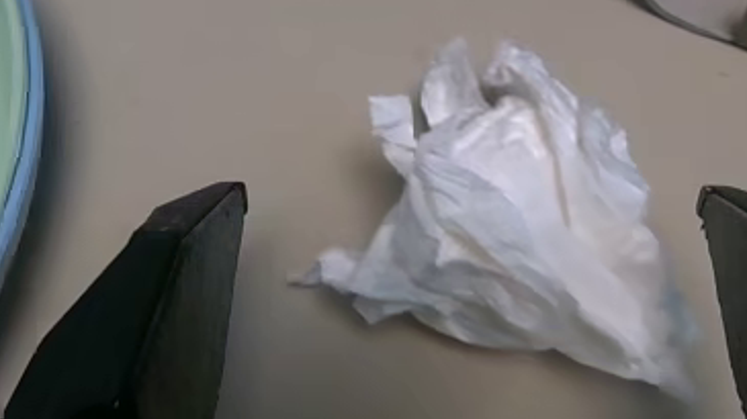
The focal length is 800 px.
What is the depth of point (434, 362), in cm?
14.5
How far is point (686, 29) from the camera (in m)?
0.183
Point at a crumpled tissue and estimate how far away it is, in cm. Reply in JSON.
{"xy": [510, 213], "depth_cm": 12.3}
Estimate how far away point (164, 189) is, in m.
0.166
